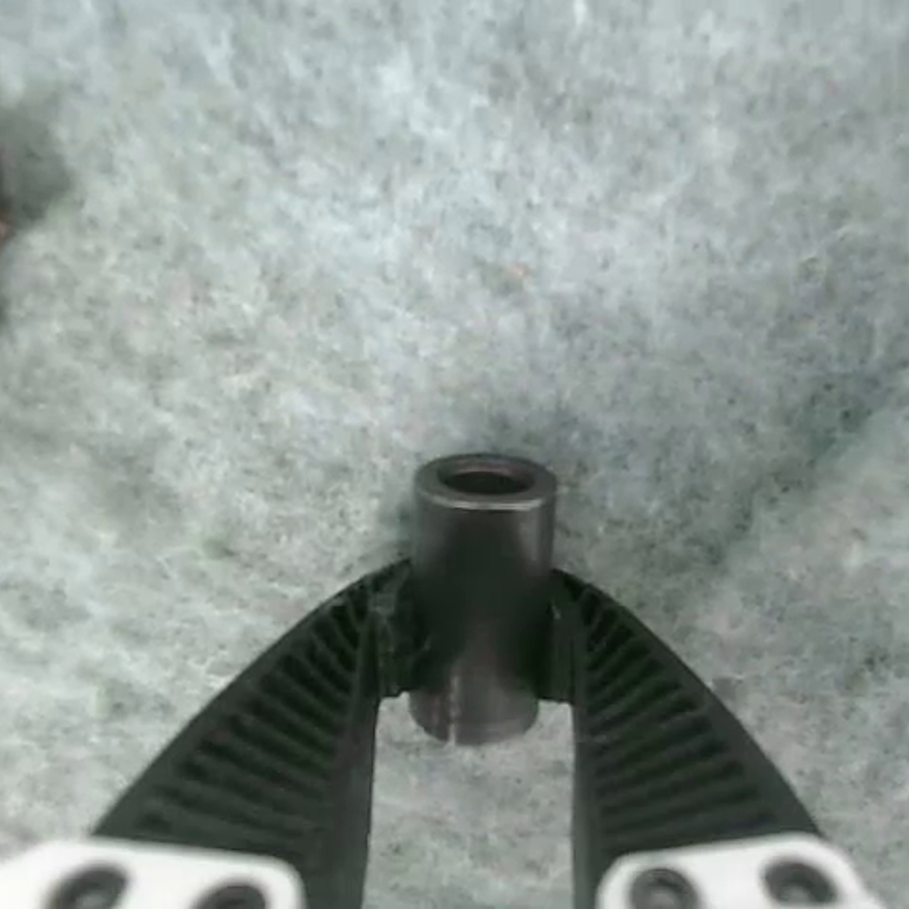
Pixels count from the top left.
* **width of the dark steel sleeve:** 17 mm
